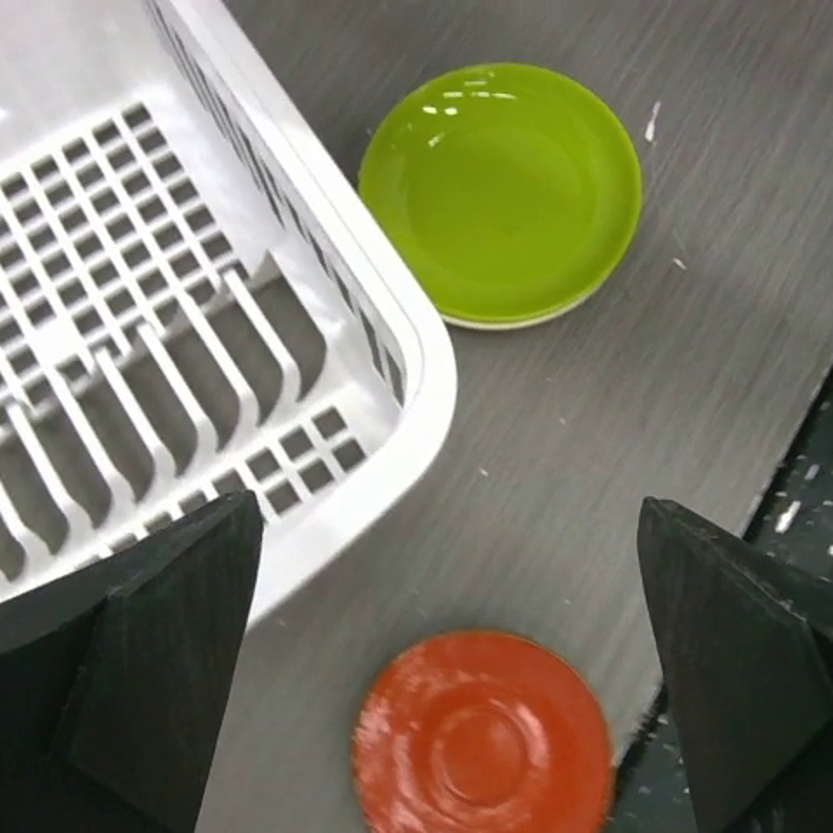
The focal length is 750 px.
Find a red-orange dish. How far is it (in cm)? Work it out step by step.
Pixel: (483, 750)
Opposite edges: (354, 732), (608, 732)
Size in the image = 608 − 354 = 254 px
True size ≈ 11.7 cm
Distance = focal length × true size ÷ size in the image = 750 × 11.7 ÷ 254 = 34.5 cm
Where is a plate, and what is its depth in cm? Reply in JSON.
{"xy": [498, 174], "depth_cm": 41.7}
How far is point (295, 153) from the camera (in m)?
0.274
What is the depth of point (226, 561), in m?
0.128
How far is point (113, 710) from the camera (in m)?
0.087
